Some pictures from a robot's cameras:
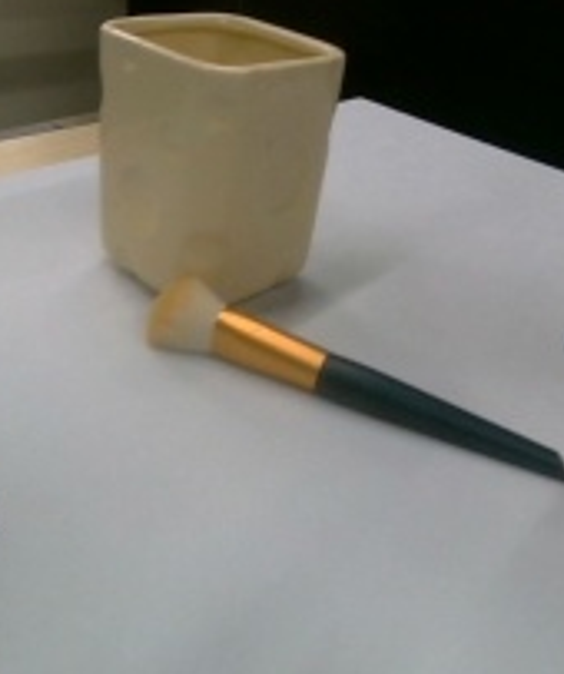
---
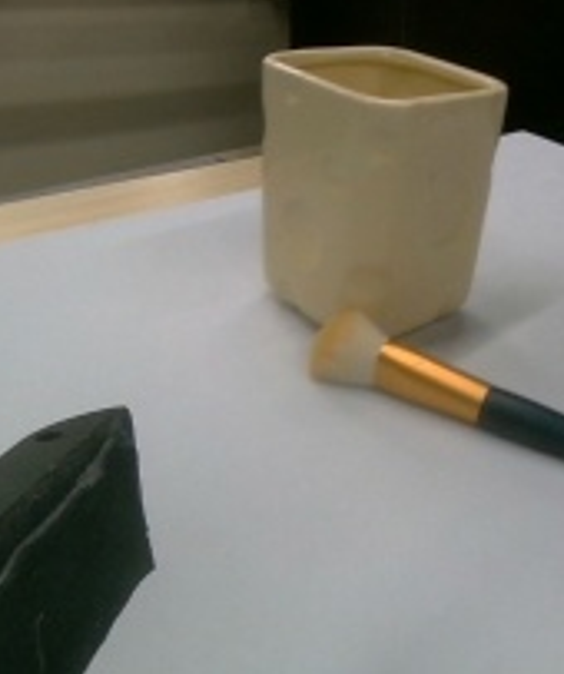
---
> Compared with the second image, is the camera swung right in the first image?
yes
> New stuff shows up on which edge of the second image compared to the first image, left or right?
left
